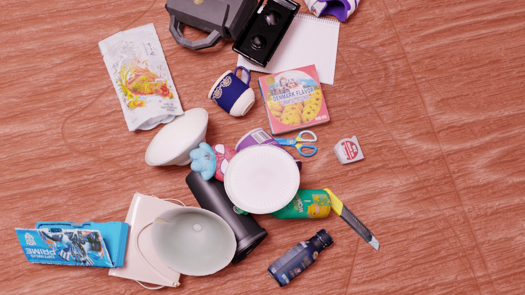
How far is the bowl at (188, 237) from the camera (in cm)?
86.4
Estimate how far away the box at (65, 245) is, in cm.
85.0
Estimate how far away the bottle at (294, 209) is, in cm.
91.4
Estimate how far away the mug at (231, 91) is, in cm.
98.9
